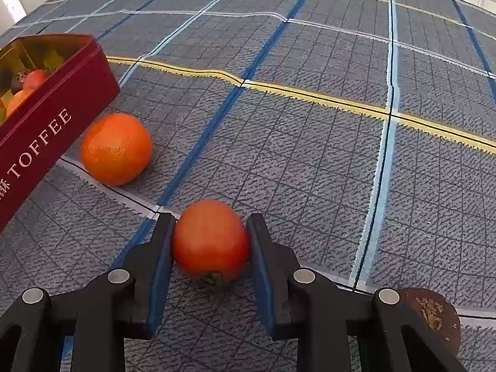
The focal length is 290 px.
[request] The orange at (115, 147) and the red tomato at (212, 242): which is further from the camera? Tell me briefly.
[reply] The orange is the more distant one.
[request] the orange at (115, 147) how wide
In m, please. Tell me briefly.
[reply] 0.039m
